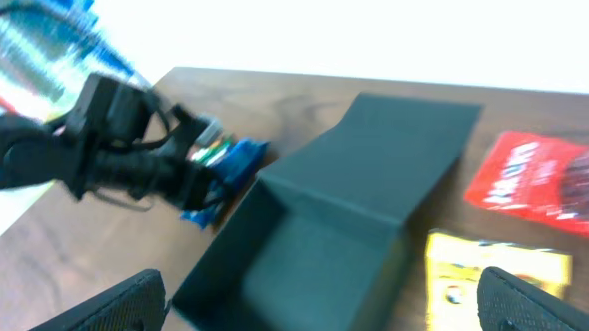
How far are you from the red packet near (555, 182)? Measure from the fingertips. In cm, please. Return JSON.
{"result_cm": 32.4}
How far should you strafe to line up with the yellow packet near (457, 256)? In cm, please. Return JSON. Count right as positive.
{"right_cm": 13.7}
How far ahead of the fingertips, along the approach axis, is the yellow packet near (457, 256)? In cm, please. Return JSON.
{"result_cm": 18.4}
